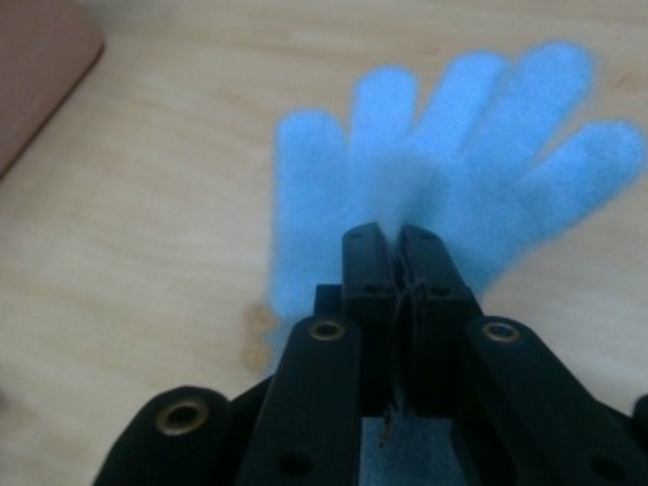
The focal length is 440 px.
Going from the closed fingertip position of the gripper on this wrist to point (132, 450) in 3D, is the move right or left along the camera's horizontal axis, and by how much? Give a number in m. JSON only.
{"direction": "left", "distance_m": 0.036}

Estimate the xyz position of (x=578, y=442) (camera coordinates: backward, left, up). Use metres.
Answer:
(-0.048, -0.029, -0.023)

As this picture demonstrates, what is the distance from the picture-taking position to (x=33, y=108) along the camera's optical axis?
10.93 inches

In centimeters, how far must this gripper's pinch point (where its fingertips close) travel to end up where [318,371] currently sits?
5.1

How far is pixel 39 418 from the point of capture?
20.0 cm

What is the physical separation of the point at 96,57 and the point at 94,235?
5.83 inches

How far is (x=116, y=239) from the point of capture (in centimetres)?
23.8

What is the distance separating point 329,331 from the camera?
0.076 meters

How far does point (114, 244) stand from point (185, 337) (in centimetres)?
7.1

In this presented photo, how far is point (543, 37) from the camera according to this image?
0.254 metres

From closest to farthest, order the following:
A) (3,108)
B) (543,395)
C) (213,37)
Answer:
(543,395), (3,108), (213,37)

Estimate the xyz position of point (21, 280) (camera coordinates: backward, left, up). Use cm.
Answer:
(-23.6, 15.8, -2.0)

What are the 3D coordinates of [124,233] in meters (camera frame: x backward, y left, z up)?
(-0.239, 0.106, 0.005)

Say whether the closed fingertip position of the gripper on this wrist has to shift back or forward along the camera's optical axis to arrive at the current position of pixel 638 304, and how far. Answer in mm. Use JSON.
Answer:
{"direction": "forward", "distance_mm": 65}

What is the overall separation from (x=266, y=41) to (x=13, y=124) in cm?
16.1

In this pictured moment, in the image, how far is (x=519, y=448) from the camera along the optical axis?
5.1 centimetres

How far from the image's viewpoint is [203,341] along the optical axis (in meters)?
0.203

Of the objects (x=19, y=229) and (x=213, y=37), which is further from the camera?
(x=213, y=37)

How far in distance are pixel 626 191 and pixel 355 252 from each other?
0.170m

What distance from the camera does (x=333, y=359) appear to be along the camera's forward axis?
6.7 centimetres

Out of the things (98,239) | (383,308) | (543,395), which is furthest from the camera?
(98,239)

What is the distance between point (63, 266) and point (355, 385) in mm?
224

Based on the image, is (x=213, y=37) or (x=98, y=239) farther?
(x=213, y=37)

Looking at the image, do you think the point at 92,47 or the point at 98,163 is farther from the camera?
the point at 92,47

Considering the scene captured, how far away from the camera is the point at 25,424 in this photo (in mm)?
200

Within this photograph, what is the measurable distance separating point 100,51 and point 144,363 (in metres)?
0.231

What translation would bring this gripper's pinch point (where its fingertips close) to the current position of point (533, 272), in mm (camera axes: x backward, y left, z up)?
(-79, -79, -7)
